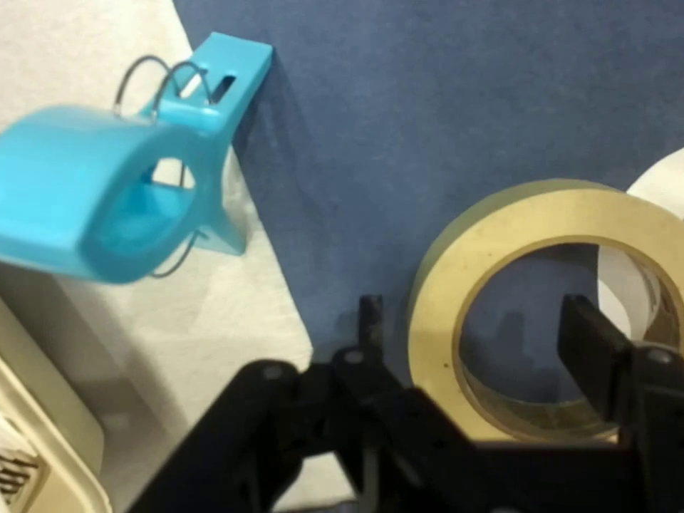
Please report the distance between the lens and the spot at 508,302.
20.1 cm.
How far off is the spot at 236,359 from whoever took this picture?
22.6 cm.
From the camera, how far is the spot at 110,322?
22.7 cm.
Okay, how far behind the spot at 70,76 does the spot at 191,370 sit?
3.0 cm.
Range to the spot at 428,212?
19.3 cm.
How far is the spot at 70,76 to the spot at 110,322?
9.8 cm.
